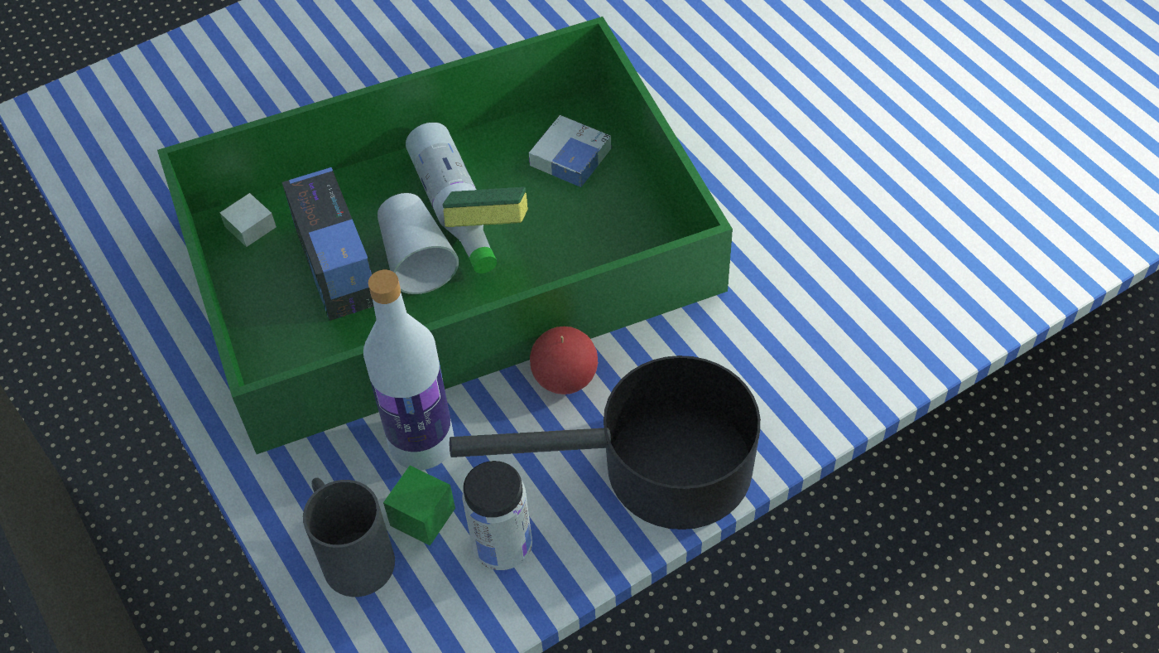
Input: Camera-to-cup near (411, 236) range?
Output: approx. 5.6ft
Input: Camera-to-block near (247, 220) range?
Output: approx. 6.0ft
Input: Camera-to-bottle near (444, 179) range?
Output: approx. 5.9ft
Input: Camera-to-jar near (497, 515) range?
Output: approx. 4.7ft
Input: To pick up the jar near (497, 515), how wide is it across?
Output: approx. 0.2ft
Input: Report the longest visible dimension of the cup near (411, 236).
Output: approx. 0.4ft
